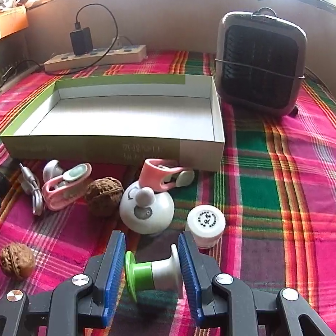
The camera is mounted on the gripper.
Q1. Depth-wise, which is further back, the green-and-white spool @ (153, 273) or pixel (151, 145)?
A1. Pixel (151, 145)

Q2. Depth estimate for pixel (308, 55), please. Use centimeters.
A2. About 44.1 cm

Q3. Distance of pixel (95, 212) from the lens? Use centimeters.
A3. About 15.7 cm

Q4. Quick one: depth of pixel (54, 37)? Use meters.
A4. About 0.509 m

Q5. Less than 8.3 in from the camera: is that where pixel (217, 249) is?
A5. Yes

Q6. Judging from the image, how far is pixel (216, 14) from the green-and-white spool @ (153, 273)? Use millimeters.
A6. About 561 mm

